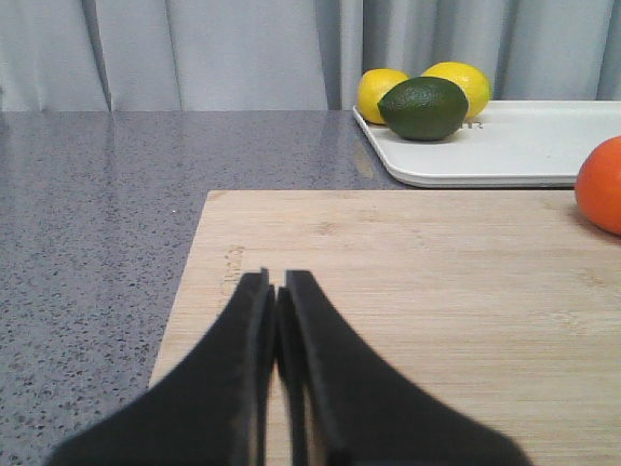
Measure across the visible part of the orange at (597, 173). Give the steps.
Physical size ≈ 5.0 cm
Edges: (597, 146), (597, 225)
Size in pixels = 225 - 146 = 79 px
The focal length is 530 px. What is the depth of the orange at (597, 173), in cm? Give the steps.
Depth = focal length · physical size / size in pixels = 530 · 5.0 / 79 = 33.5 cm
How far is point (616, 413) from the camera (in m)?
0.19
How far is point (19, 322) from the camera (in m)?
0.27
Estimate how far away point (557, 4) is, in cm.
67.2
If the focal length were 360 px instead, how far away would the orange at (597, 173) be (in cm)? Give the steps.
Depth = focal length · physical size / size in pixels = 360 · 5.0 / 79 = 22.8 cm
